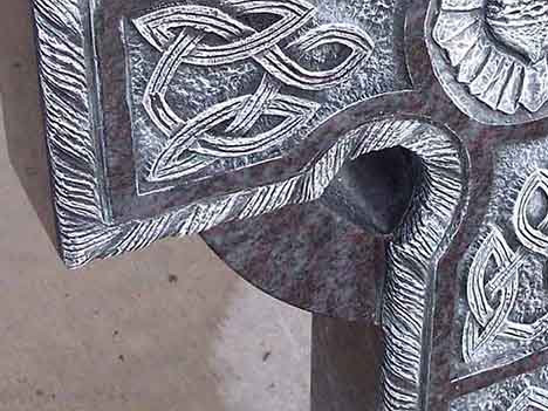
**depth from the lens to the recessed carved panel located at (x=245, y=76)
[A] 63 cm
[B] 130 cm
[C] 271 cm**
B

